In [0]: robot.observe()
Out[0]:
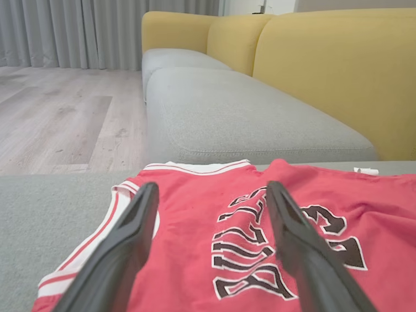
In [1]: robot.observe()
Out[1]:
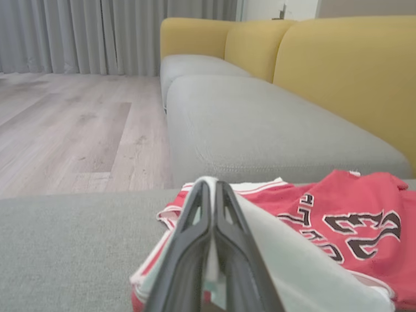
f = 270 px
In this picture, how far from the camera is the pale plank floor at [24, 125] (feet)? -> 5.3 ft.
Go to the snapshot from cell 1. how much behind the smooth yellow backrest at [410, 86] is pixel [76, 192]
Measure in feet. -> 1.0 ft.
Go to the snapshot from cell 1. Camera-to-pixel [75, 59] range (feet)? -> 10.6 ft.
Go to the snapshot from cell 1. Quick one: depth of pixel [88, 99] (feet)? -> 7.4 ft.
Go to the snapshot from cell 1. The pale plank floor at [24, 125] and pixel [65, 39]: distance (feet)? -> 6.4 ft.
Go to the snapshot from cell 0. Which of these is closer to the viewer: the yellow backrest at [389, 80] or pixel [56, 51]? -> The yellow backrest at [389, 80].
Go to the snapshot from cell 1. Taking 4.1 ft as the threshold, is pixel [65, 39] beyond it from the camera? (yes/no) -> Yes.
